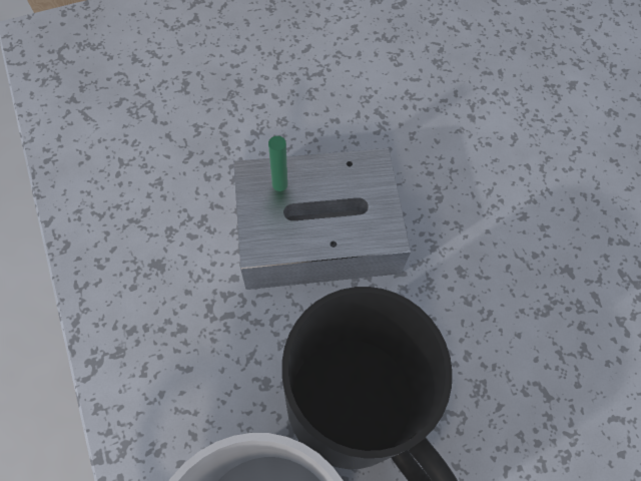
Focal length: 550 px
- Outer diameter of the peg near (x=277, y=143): 1.0 cm
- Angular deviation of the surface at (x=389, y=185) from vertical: 90 degrees
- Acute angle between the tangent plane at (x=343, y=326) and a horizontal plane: 90 degrees
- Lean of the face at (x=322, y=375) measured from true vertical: 90 degrees
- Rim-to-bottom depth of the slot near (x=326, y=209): 1.7 cm
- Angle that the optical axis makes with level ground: 65 degrees
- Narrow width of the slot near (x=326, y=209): 1.2 cm
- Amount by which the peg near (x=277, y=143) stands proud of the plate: 4.5 cm
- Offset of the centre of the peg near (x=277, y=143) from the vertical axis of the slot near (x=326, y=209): 3.4 cm
